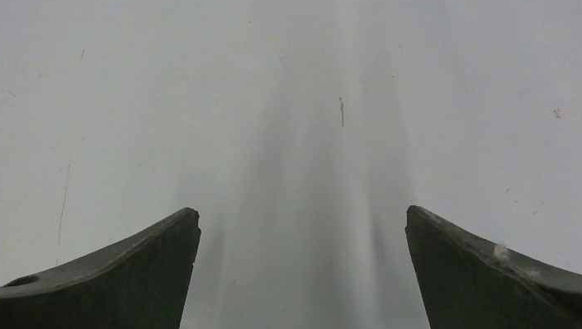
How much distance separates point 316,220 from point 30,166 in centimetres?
22.5

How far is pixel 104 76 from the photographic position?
31.0 cm

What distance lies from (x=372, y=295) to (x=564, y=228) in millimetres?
115

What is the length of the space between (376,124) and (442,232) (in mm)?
145

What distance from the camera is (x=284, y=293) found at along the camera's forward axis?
20.2 cm

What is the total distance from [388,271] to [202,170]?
14.0 cm

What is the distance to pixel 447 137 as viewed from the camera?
23.2 centimetres

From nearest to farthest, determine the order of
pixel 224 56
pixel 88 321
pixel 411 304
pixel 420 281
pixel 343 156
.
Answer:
1. pixel 88 321
2. pixel 420 281
3. pixel 411 304
4. pixel 343 156
5. pixel 224 56

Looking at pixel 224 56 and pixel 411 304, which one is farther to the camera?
pixel 224 56

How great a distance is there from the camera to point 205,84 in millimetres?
287

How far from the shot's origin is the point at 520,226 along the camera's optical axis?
198 mm

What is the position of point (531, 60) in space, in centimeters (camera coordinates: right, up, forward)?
(17.3, 7.5, 24.9)

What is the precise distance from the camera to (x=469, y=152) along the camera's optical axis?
0.736 ft

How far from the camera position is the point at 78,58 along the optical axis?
0.326 meters

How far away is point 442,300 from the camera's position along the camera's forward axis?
109 millimetres

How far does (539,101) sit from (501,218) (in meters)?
0.092

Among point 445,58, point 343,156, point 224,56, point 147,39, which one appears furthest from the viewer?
point 147,39

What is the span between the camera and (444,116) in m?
0.239

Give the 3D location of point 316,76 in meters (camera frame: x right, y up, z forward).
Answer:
(0.020, 0.067, 0.274)

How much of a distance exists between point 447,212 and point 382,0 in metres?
0.193

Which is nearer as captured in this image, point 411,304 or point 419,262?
point 419,262

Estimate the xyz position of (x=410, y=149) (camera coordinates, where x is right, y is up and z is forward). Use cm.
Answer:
(7.9, 1.0, 23.2)
